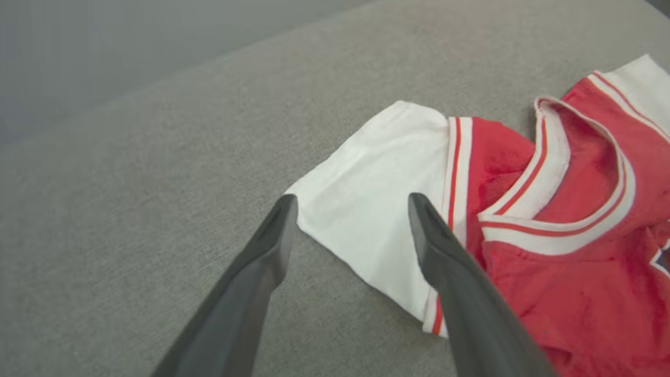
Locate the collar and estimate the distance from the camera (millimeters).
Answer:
[549, 237], 148 millimeters

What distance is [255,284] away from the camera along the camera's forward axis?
0.071 m

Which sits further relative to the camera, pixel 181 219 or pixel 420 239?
pixel 181 219

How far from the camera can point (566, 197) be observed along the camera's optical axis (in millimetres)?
166

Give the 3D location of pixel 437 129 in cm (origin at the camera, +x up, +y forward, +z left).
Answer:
(4.6, 21.4, -8.0)

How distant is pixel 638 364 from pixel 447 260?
0.626 feet

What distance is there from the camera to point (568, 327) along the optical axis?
0.526 feet

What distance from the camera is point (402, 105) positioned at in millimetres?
222

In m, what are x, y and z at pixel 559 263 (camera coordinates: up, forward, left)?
(-0.041, 0.149, -0.124)

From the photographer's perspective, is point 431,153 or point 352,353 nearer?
point 352,353

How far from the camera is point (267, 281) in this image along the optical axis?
0.252 feet

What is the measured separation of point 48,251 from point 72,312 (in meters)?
0.046

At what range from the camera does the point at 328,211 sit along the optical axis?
0.189m

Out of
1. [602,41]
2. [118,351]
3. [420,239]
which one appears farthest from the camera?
[602,41]

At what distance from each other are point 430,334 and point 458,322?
0.116 metres

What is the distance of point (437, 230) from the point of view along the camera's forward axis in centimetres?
8.5

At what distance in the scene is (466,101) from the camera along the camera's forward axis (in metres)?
0.239

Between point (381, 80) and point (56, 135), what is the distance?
0.900 ft
